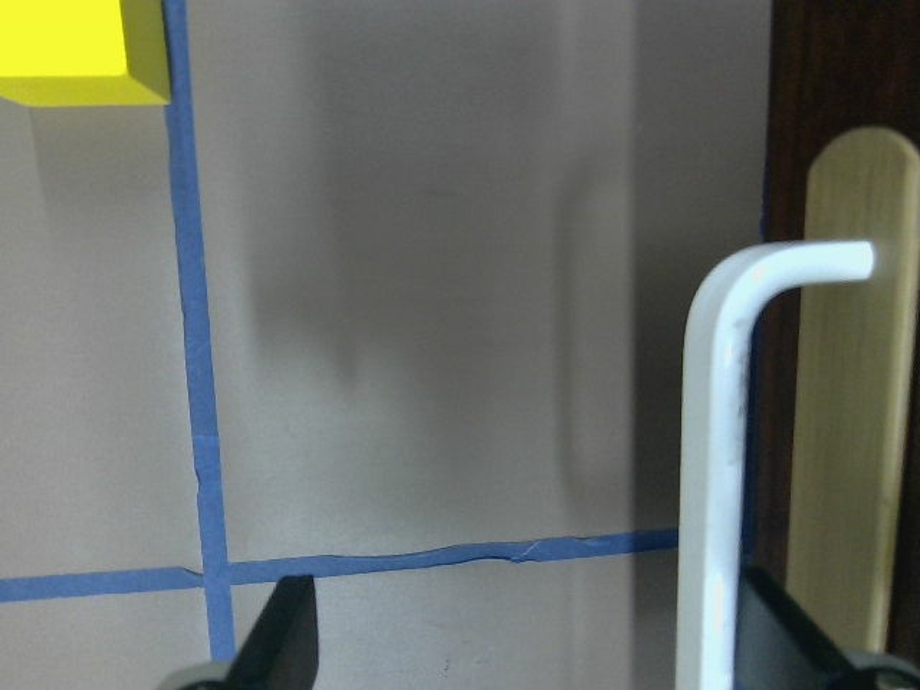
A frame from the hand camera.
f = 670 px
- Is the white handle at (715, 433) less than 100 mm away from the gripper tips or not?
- Yep
